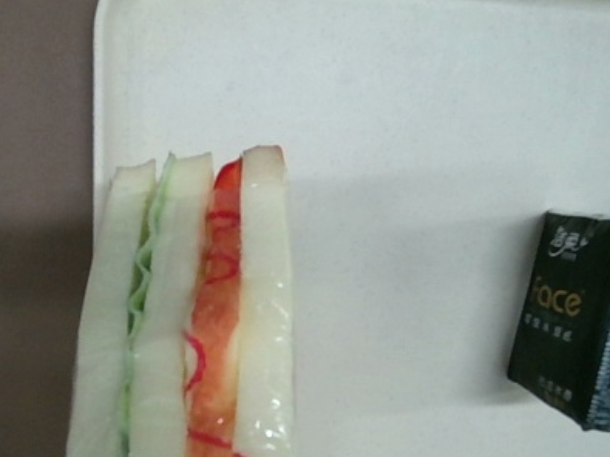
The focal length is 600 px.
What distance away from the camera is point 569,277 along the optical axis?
0.222m

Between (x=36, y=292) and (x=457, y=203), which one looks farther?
(x=457, y=203)

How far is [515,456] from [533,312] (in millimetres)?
70

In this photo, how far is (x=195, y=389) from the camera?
0.361ft

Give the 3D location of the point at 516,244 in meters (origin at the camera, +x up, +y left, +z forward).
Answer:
(-0.007, -0.087, 0.252)

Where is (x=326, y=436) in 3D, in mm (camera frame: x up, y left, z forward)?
(-86, -9, 244)

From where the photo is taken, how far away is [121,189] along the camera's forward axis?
0.477 ft

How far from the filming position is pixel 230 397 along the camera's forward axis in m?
0.110

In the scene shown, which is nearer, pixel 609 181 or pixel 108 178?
pixel 108 178

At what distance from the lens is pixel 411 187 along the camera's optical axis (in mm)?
242

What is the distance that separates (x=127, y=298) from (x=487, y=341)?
0.176m

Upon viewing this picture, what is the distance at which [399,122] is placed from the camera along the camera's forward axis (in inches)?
9.42

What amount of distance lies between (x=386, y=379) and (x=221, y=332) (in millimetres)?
147

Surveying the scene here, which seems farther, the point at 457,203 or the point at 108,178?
the point at 457,203

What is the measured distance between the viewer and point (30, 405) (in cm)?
22.4

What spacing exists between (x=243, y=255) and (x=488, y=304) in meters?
0.158

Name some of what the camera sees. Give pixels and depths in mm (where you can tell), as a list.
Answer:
- clear-wrapped sandwich (184, 383)
- tray (419, 90): 240 mm

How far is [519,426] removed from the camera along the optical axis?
10.25 inches
